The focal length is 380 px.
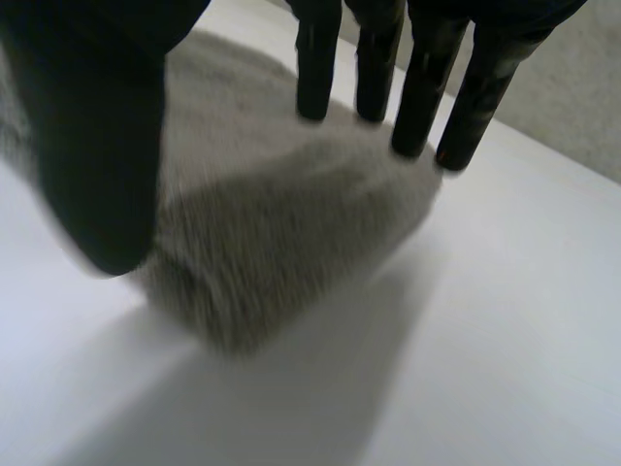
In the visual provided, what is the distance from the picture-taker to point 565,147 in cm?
57.7

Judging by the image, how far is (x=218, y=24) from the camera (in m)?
0.526

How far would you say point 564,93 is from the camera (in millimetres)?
555

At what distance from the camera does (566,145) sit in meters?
0.575

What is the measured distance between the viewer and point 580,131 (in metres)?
0.560

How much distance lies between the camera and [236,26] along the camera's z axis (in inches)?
21.46

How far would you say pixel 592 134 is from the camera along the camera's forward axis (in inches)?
21.80

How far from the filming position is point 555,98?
0.563 m
